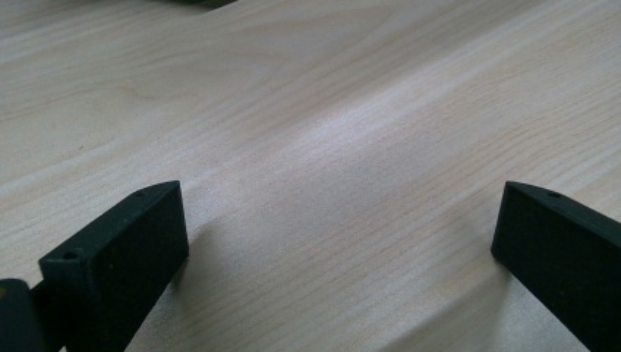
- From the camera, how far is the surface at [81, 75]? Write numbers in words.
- eighteen centimetres
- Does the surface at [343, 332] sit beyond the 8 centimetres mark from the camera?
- yes
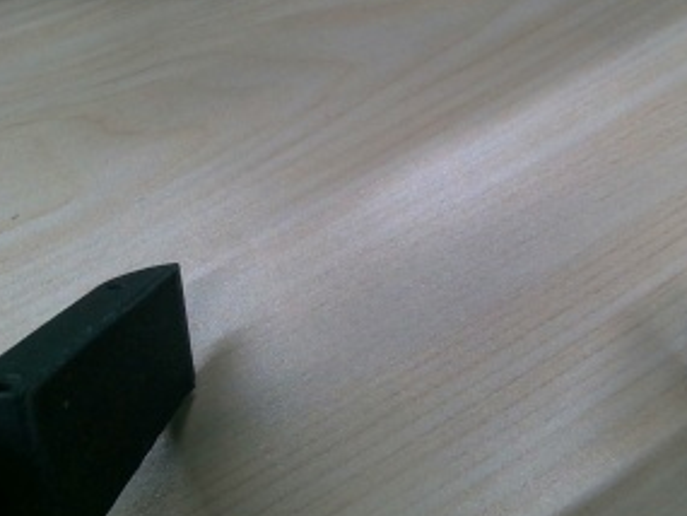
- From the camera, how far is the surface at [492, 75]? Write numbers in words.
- seventeen centimetres
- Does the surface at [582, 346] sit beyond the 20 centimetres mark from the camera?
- no
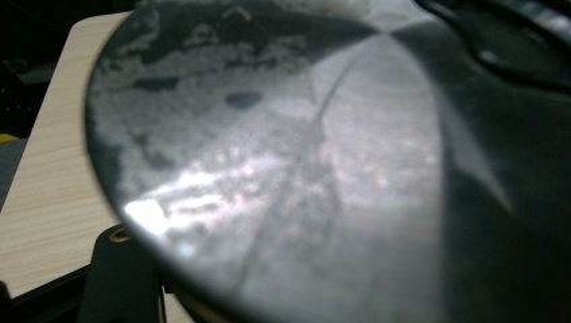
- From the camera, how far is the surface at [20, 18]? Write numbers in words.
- one hundred twenty centimetres
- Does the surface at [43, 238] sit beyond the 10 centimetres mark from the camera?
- yes
